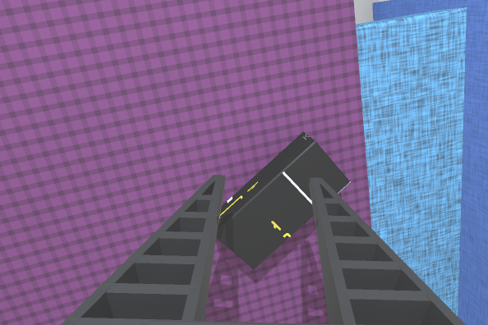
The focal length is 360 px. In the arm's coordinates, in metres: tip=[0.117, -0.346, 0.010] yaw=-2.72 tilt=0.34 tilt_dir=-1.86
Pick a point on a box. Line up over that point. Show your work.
Box: pixel (276, 201)
Spot straight below the gripper: (247, 148)
Error right in the picture ≈ 0.013 m
Error up in the picture ≈ -0.027 m
Picture right, in the arm's axes = (cos(yaw), sin(yaw)) = (cos(-2.72), sin(-2.72)) = (-0.912, -0.409)
Picture up, in the arm's axes = (-sin(yaw), cos(yaw)) = (0.409, -0.912)
Move = error right * picture right + error up * picture up = 0.013 * (-0.912, -0.409) + (-0.027) * (0.409, -0.912) = (-0.023, 0.019) m
Target = tip + move = (0.117, -0.346) + (-0.023, 0.019) = (0.094, -0.327) m
Distance to move = sqrt((-0.023)^2 + 0.019^2) = 0.030 m
Already lined up (within 0.02 m)? 0.030 >= 0.02, so no
